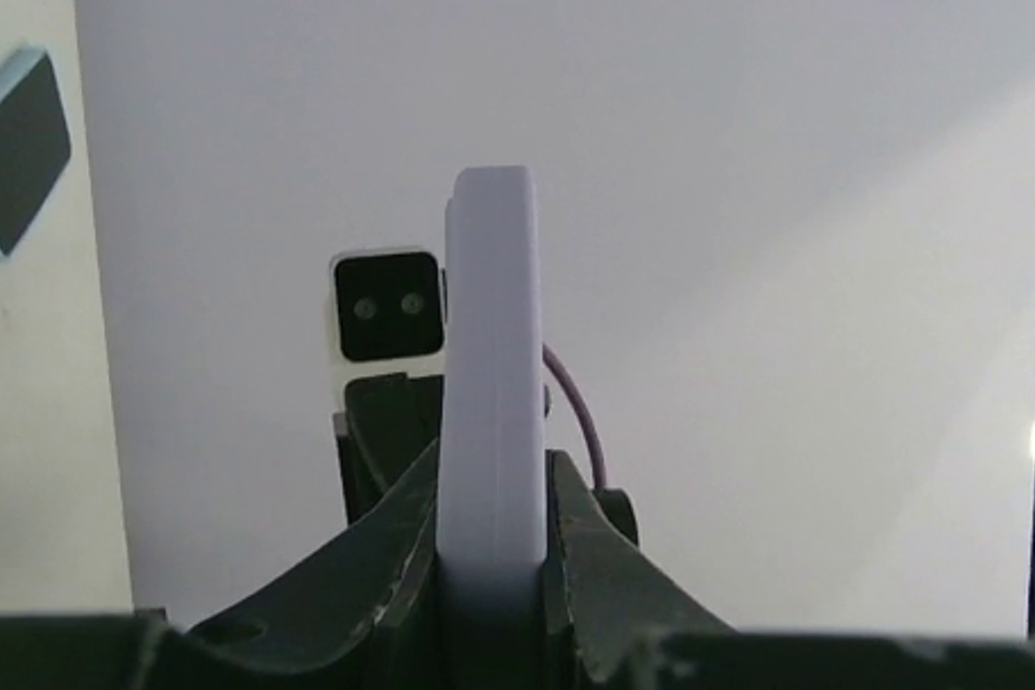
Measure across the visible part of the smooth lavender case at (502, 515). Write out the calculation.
Real span ≈ 1.2 cm
Edges: (436, 515), (545, 515)
Apparent span = 545 − 436 = 109 px
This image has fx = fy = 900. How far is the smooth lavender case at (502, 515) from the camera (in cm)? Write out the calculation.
Depth = focal length × real span / apparent span = 900 × 1.2 / 109 = 9.9 cm
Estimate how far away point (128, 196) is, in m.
0.712
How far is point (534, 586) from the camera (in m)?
0.098
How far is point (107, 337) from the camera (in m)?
0.735
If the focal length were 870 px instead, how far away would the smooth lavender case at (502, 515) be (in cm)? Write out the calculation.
Depth = focal length × real span / apparent span = 870 × 1.2 / 109 = 9.6 cm
